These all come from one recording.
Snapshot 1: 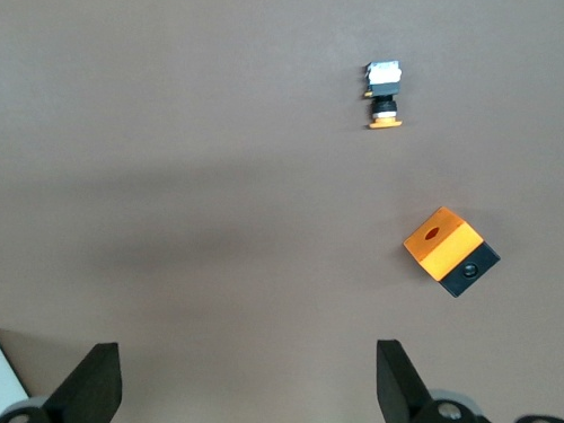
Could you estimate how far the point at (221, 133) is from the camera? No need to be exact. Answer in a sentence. The camera sees the point at (221, 133) at a depth of 55 cm.
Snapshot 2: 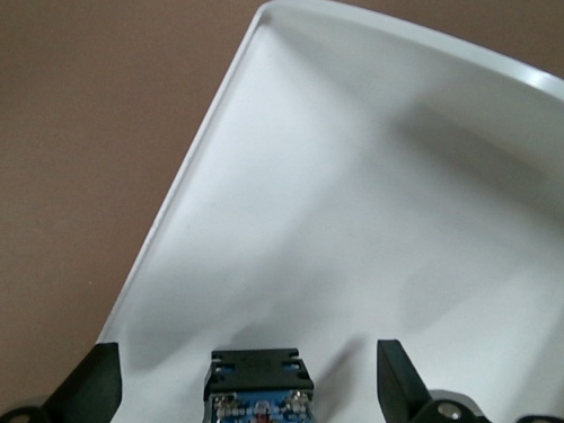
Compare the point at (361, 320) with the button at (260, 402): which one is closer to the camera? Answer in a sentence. Comparing the point at (361, 320) with the button at (260, 402), the nearer to the camera is the button at (260, 402).
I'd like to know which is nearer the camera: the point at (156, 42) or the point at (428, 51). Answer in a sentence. Of the point at (156, 42) and the point at (428, 51), the shallower in depth is the point at (428, 51).
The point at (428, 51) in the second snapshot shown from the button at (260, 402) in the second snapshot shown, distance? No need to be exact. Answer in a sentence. The 3D distance between the point at (428, 51) in the second snapshot shown and the button at (260, 402) in the second snapshot shown comes to 11 cm.
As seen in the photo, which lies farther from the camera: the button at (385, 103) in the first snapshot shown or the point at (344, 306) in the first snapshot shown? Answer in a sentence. Between the point at (344, 306) in the first snapshot shown and the button at (385, 103) in the first snapshot shown, the one that lies farther from the camera is the point at (344, 306) in the first snapshot shown.
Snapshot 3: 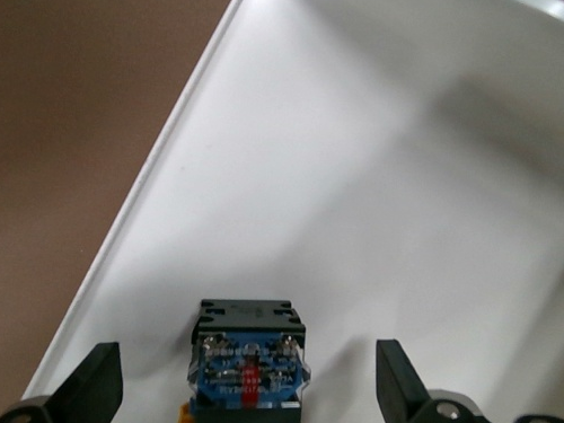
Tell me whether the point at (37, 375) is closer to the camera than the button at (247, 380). Nope
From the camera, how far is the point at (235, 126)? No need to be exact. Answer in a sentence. The camera sees the point at (235, 126) at a depth of 15 cm.
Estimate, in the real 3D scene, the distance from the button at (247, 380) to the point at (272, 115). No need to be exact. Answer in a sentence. The real-world distance between the button at (247, 380) and the point at (272, 115) is approximately 9 cm.
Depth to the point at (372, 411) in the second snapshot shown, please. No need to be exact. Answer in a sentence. The depth of the point at (372, 411) in the second snapshot shown is 18 cm.
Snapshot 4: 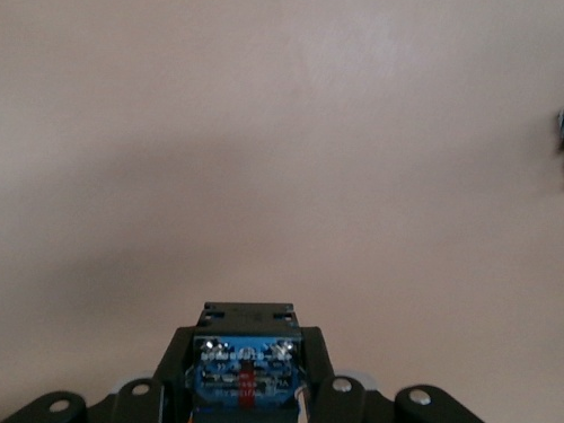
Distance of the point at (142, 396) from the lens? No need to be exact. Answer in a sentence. Measured from the camera, the point at (142, 396) is 11 cm away.
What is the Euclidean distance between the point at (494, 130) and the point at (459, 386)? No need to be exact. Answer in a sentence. The distance of the point at (494, 130) from the point at (459, 386) is about 27 cm.
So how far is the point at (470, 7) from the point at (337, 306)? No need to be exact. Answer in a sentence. The point at (470, 7) and the point at (337, 306) sit about 30 cm from each other.
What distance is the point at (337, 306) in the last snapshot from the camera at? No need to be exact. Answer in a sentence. The distance from the camera to the point at (337, 306) in the last snapshot comes out to 43 cm.
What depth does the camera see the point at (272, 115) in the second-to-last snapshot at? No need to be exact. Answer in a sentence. The photo places the point at (272, 115) in the second-to-last snapshot at a depth of 15 cm.
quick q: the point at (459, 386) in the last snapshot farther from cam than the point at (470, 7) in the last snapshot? Yep
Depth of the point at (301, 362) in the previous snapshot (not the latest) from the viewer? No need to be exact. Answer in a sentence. The distance from the camera to the point at (301, 362) in the previous snapshot (not the latest) is 14 cm.
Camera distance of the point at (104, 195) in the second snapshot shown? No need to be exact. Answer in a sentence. From the lens, the point at (104, 195) in the second snapshot shown is about 29 cm away.
